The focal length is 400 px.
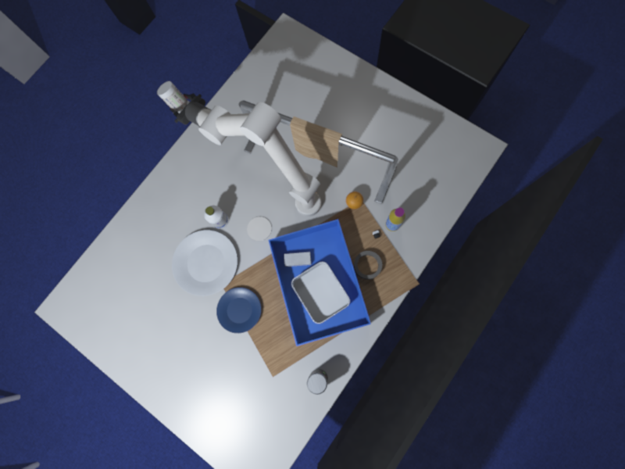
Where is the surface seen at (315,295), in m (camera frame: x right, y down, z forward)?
(0.010, 0.218, 1.445)

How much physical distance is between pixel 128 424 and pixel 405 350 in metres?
1.55

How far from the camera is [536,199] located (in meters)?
1.44

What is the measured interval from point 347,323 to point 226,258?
1.655 feet

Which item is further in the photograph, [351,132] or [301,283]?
[351,132]

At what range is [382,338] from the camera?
2.21 m

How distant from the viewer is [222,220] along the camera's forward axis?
57.75 inches

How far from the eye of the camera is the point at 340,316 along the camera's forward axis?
4.681 ft

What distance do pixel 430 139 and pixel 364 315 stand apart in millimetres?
724

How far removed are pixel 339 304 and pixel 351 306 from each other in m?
0.04

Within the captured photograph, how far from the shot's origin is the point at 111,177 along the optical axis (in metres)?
2.53

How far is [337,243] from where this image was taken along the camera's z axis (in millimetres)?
1485

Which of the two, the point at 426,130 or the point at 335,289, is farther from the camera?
the point at 426,130

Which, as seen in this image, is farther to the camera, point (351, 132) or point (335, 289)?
point (351, 132)

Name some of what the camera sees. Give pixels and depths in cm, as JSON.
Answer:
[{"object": "can", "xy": [317, 381], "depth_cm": 127.2}, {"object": "bottle", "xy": [216, 216], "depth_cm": 142.7}]

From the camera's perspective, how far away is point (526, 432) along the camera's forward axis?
207.0cm

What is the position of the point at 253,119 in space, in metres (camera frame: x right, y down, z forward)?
(-0.146, -0.283, 0.994)

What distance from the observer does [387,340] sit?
2.21 meters
